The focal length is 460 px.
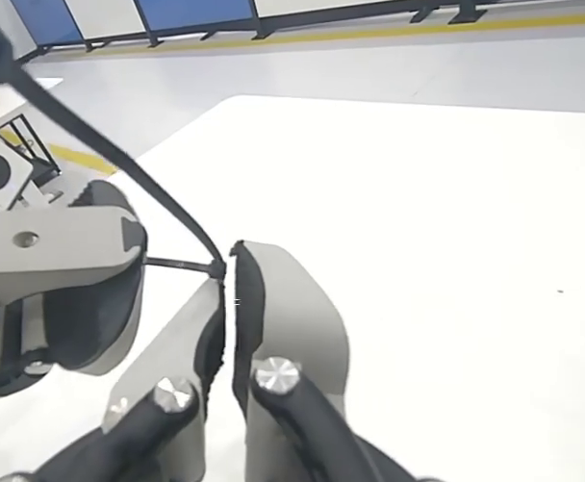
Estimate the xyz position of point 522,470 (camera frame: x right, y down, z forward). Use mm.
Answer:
(114, 116, 223)

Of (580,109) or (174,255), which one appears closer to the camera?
(174,255)

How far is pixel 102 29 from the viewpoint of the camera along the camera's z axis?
3.850m

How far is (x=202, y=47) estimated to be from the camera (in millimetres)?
3113

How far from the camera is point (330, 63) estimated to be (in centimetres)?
233.6

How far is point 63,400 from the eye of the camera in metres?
0.311

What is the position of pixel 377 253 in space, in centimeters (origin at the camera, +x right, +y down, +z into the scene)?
(6.9, 1.3, 37.0)

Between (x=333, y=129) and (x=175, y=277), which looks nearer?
(x=175, y=277)

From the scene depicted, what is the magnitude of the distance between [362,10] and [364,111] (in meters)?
2.322

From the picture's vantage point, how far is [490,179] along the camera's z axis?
0.410 metres

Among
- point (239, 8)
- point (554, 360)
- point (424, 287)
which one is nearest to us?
point (554, 360)

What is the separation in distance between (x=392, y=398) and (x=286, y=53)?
2590 mm

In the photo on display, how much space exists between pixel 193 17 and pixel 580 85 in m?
2.564

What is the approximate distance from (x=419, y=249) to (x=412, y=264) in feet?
0.056

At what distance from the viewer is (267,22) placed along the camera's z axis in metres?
2.964

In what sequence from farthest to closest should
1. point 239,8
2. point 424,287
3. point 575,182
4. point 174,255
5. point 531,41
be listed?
point 239,8
point 531,41
point 174,255
point 575,182
point 424,287

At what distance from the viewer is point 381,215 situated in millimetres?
405

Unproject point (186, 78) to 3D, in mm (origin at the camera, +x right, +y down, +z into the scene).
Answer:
(-659, -992, 2738)

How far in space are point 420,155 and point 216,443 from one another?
0.339 meters

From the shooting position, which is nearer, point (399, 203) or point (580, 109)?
point (399, 203)

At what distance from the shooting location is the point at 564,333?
0.919ft

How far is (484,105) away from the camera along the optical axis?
1710 millimetres

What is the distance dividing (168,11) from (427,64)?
2218mm
